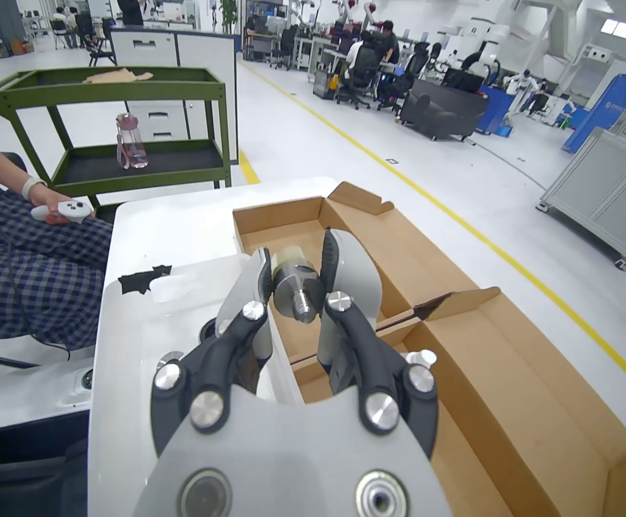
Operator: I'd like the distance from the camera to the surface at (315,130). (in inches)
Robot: Around 116.8 inches.
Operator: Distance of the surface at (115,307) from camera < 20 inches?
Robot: Yes.
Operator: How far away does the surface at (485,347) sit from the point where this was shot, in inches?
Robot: Around 14.2 inches.
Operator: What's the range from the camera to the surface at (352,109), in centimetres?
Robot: Around 407.5 centimetres.
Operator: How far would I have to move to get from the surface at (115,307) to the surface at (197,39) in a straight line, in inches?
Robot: Around 69.1 inches.
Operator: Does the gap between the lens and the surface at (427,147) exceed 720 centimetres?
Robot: No.
